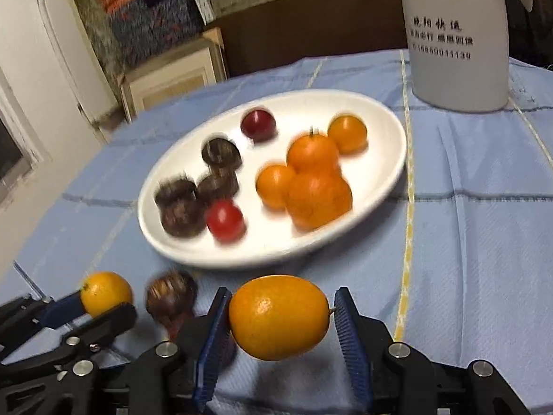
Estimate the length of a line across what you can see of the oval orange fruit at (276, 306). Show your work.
True span: about 3.3 cm
Opposite edges: (268, 275), (290, 357)
Span in pixels = sqrt((290 - 268)^2 + (357 - 275)^2) = 85 px
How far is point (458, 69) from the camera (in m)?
0.25
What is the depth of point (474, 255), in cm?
16.4
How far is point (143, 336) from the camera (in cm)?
19.5
